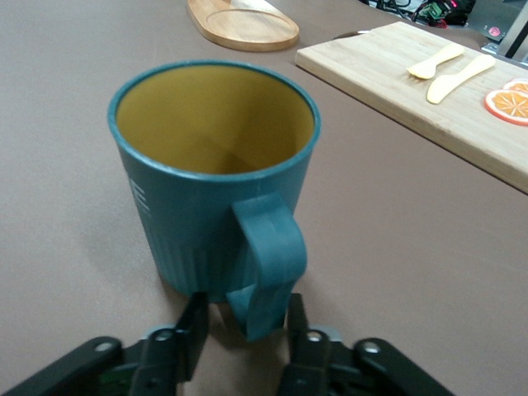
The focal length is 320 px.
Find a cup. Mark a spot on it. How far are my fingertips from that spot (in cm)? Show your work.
Where the fingertips would meet: at (246, 322), depth ≈ 16.4 cm
Cup: at (215, 136), depth ≈ 16.7 cm
Ahead = object depth - fingertip depth = 16.7 - 16.4 = 0.3 cm
Right of the fingertips ≈ -1.6 cm
Down from the fingertips ≈ -9.6 cm
Total distance = √(ahead² + right² + down²) = √(0.3² + (-1.6)² + (-9.6)²) = 9.7 cm
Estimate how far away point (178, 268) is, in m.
0.139
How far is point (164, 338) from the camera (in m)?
0.116
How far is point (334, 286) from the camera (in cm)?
18.5
